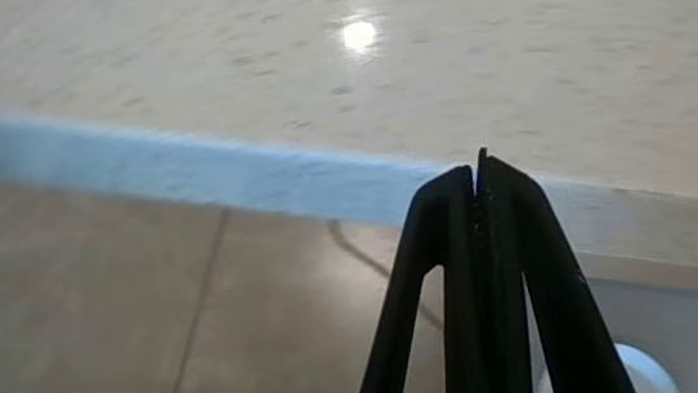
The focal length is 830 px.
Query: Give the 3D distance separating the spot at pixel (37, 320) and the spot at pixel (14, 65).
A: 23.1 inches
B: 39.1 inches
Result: B
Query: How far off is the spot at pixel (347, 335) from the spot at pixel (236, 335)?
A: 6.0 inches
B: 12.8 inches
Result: A
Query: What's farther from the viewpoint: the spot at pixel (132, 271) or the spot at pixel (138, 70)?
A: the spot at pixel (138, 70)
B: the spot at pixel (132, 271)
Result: B
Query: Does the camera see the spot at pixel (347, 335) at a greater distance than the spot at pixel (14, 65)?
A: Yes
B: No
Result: A
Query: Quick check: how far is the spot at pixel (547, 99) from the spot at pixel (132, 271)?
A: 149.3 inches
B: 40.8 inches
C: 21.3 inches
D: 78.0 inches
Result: B
